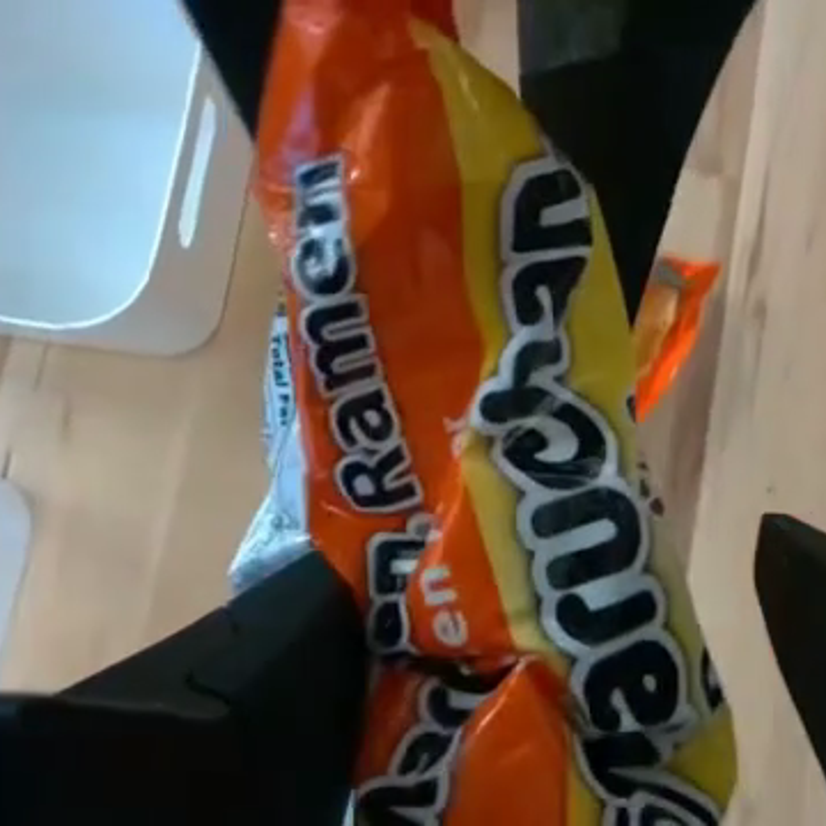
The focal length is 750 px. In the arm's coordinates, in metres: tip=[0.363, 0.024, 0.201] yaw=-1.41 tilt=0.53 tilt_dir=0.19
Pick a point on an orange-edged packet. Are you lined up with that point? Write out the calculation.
Orange-edged packet: at (549, 719)
Spot straight below the gripper: (589, 549)
Gap right in the image: about -0.007 m
Gap up in the image: about -0.017 m
Image right, in the arm's axes = (cos(yaw), sin(yaw)) = (cos(-1.41), sin(-1.41)) = (0.160, -0.987)
Image up, in the arm's axes = (-sin(yaw), cos(yaw)) = (0.987, 0.160)
Move = gap right * image right + gap up * image up = -0.007 * (0.160, -0.987) + (-0.017) * (0.987, 0.160) = (-0.018, 0.004) m
New position = tip + move = (0.363, 0.024) + (-0.018, 0.004) = (0.345, 0.028) m
Distance to move = sqrt((-0.018)^2 + 0.004^2) = 0.018 m
Lined up (within 0.02 m)? 0.018 < 0.02, so yes
